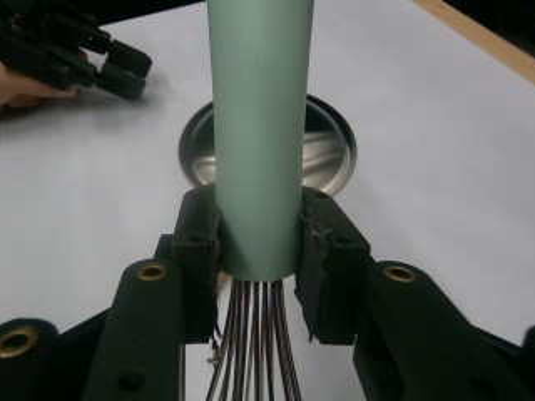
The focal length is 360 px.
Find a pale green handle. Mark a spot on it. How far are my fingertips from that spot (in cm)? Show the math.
Where the fingertips would meet: at (247, 221), depth ≈ 11.2 cm
Pale green handle: at (259, 29), depth ≈ 7.6 cm
Ahead = object depth - fingertip depth = 7.6 - 11.2 = -3.6 cm
Right of the fingertips ≈ 0.0 cm
Down from the fingertips ≈ -4.3 cm
Distance = sqrt(ahead^2 + right^2 + down^2) = sqrt((-3.6)^2 + 0.0^2 + (-4.3)^2) = 5.6 cm
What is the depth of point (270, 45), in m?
0.077
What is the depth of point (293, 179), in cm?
8.9
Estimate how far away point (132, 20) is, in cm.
45.9
